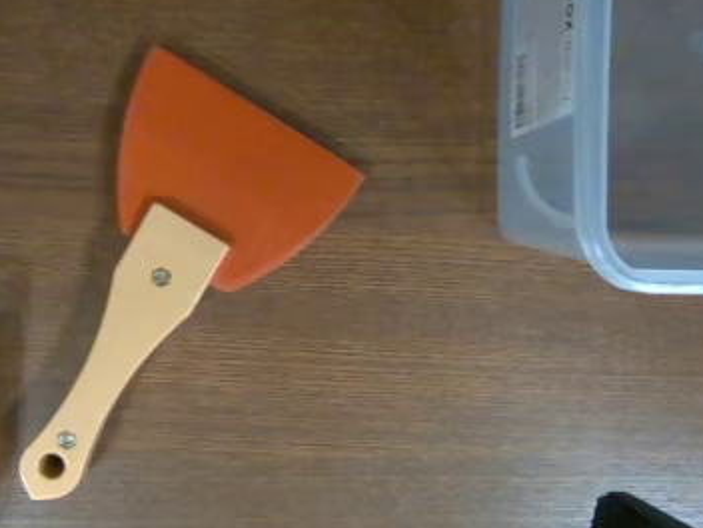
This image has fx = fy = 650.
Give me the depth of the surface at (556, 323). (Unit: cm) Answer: It's about 28.4 centimeters away.
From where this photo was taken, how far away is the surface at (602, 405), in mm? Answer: It's about 289 millimeters away.
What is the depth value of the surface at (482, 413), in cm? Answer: Maybe 28.2 centimeters.
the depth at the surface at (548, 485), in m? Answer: Roughly 0.288 meters from the viewpoint.
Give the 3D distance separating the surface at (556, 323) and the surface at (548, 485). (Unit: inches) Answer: Looks like 2.8 inches.
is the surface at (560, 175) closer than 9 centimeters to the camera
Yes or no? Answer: No.
